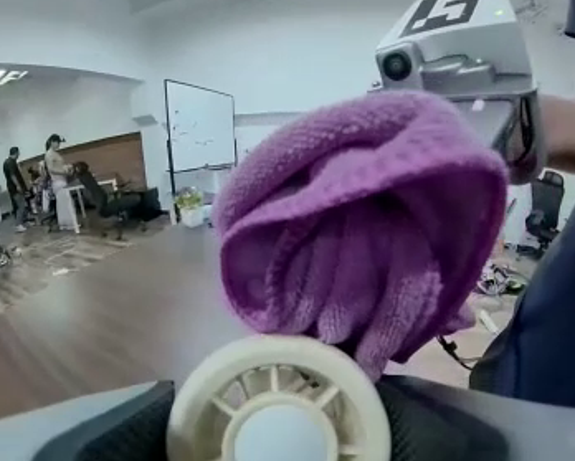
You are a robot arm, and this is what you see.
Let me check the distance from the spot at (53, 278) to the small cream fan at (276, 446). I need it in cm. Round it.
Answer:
Around 286 centimetres, point to point.
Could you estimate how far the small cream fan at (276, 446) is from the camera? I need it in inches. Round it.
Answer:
Its depth is about 2 inches.
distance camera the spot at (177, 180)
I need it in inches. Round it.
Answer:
It's roughly 120 inches from the lens.
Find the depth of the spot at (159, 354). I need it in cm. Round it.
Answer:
The spot at (159, 354) sits about 31 centimetres away.
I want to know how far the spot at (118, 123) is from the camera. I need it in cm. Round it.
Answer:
Roughly 353 centimetres.
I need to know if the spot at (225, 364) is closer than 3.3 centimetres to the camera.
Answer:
no
